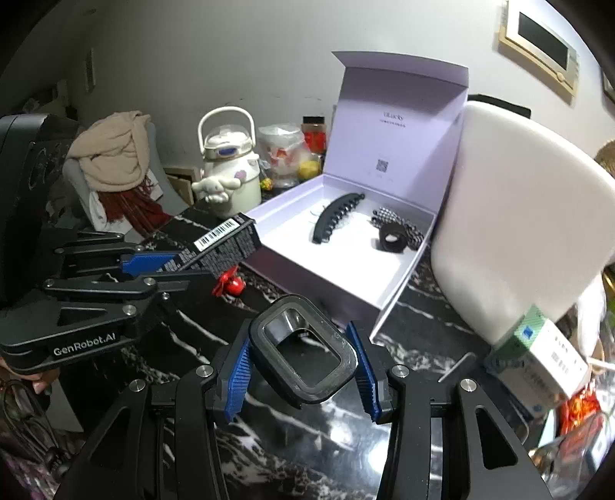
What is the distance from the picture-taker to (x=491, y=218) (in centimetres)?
19.9

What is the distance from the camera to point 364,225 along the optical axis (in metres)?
0.40

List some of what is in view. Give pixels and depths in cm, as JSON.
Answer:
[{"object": "dark rectangular frame-like case", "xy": [304, 350], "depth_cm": 23.5}]

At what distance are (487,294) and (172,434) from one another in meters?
0.37

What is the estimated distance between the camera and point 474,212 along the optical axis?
226mm

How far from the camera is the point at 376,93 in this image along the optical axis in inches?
12.34

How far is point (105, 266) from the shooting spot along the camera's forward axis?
0.12 metres

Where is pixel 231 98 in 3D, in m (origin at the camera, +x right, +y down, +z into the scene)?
(-0.243, -0.556, 0.638)

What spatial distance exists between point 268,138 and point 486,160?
15.79 inches

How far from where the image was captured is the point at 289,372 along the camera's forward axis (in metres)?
0.08

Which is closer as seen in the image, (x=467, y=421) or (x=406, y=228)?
(x=467, y=421)

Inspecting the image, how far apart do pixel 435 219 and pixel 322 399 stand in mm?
339

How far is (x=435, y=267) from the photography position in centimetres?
30.9

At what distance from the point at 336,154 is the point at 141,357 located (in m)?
0.44

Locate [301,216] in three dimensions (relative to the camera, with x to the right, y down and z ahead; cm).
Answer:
(-0.3, -8.2, 41.6)

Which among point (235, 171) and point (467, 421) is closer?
point (467, 421)

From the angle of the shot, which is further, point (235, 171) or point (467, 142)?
point (235, 171)

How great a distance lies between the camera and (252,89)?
1.923 ft
